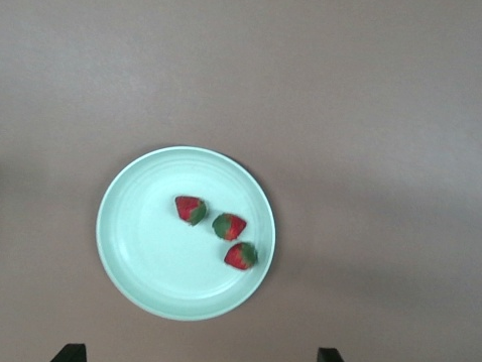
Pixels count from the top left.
<question>Which one could be packed into the other's tight-fitting case, the small red strawberry near (229, 225) or the mint-green plate near (164, 262)?
(1) the mint-green plate
(2) the small red strawberry</question>
<answer>(2)</answer>
<question>Comparing the small red strawberry near (229, 225) with the mint-green plate near (164, 262), is it an error to call the small red strawberry near (229, 225) the larger one?
(1) no
(2) yes</question>
<answer>(2)</answer>
